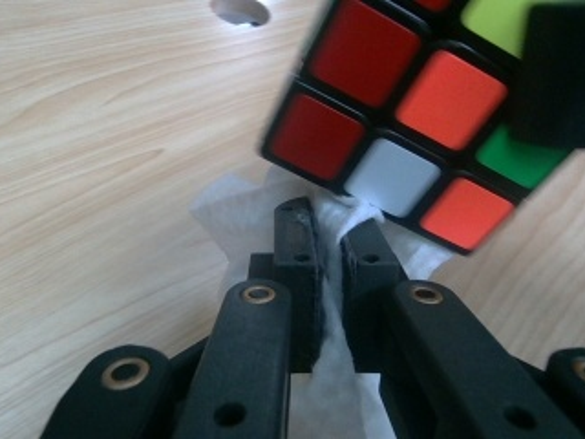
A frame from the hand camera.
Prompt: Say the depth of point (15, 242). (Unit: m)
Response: Approx. 0.168 m

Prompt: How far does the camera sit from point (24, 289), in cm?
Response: Approx. 15.7 cm

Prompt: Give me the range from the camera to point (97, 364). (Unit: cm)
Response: Approx. 5.7 cm

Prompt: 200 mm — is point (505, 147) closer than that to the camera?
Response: Yes

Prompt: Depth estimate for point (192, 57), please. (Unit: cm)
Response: Approx. 27.3 cm

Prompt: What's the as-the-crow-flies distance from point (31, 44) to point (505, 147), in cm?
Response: Approx. 27.7 cm

